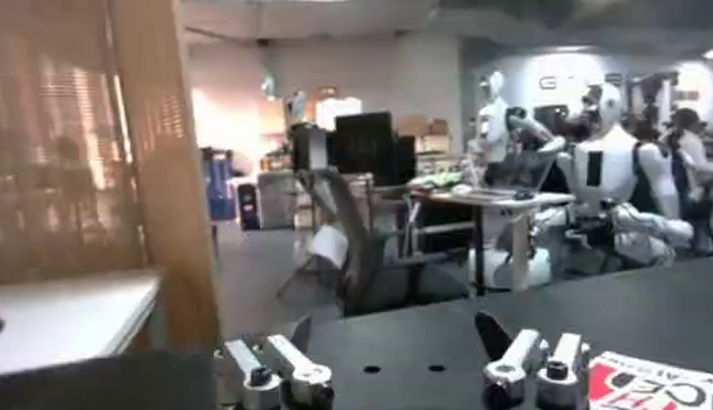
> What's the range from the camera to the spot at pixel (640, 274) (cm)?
74.2 cm
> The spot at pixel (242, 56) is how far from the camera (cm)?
642.8 cm
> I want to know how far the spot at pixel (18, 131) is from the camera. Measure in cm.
124.7 cm
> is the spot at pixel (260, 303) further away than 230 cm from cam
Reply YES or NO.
YES
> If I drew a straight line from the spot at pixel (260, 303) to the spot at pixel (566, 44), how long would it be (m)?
5.332 m
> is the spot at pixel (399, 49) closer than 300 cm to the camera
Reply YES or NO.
NO
